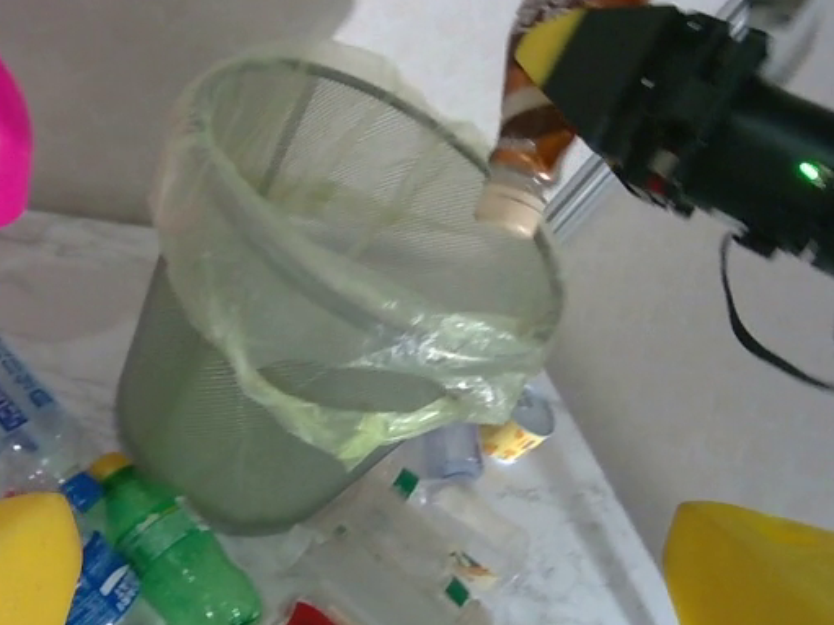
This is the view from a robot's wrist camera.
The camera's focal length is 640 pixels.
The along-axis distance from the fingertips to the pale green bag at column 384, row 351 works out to 188 mm.
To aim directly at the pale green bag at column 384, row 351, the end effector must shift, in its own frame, down.
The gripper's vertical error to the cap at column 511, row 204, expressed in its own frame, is 26 mm down.
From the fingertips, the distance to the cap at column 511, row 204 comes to 244 mm.
